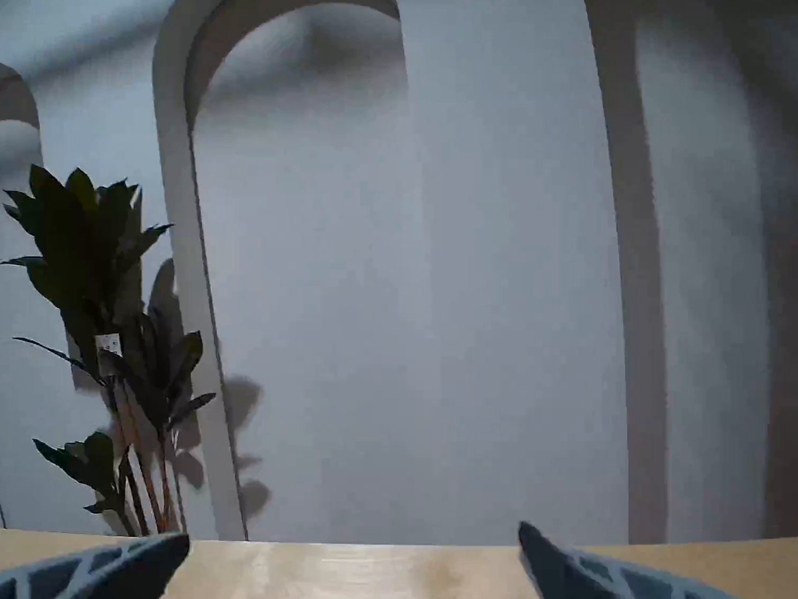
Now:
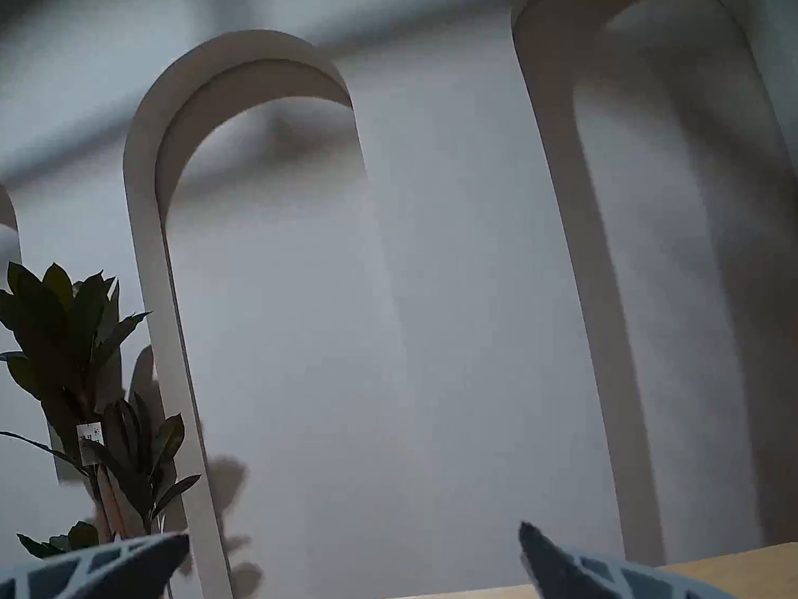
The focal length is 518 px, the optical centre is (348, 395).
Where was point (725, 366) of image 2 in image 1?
[754, 334]
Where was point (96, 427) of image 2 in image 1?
[115, 338]
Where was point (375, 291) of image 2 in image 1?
[406, 219]
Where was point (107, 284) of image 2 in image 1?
[130, 192]
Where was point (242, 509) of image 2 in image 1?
[255, 428]
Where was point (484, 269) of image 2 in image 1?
[523, 207]
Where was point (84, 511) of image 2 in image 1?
[101, 421]
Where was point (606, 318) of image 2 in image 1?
[642, 270]
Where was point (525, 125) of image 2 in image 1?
[582, 58]
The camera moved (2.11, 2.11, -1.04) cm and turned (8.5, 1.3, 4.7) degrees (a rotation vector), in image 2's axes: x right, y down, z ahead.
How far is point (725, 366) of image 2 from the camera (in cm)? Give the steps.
Same point in image 1: (754, 334)
Lens distortion: too large to triangulate
Depth by eye ≈ 143.7 cm
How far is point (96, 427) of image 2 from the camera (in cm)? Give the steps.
Same point in image 1: (115, 338)
Lens distortion: small
Without the rotation = (115, 338) rotated by (-8.5, -1.3, -4.7) degrees = (101, 435)
Shift in y = 435 - 427 = 8 px, too small to triangulate
Depth by eye ≈ 155.9 cm
